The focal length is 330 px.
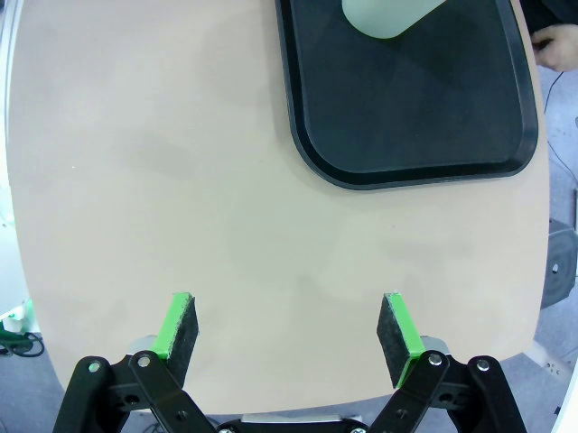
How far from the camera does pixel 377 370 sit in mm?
320

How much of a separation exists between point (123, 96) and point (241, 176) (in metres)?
0.14

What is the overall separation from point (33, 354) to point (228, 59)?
173.0cm

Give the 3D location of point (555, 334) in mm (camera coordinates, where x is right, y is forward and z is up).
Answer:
(1479, 1310, -611)

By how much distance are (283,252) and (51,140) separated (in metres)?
0.26

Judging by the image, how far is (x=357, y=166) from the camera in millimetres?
277

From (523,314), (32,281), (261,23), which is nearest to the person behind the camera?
(261,23)

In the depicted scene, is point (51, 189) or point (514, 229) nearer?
point (51, 189)

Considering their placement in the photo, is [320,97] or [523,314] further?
[523,314]

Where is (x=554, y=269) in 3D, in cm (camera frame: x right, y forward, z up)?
(86.3, 81.4, -14.6)

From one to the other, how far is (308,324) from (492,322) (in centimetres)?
22.0

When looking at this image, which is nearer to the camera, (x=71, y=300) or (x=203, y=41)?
(x=203, y=41)

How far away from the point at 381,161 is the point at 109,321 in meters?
0.31

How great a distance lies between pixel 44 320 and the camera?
29.0 centimetres

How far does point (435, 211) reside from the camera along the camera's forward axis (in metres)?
0.29

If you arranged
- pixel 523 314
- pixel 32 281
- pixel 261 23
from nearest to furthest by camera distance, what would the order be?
pixel 261 23 < pixel 32 281 < pixel 523 314

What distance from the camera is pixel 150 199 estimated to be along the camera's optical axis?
0.913 feet

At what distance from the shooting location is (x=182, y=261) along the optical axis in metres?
0.29

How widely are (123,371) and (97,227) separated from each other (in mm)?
240

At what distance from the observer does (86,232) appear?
27.9 centimetres

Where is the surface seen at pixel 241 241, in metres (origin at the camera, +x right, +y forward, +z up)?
(-0.044, 0.289, -0.015)

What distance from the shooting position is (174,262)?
0.29m

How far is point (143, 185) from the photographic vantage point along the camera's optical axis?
276mm
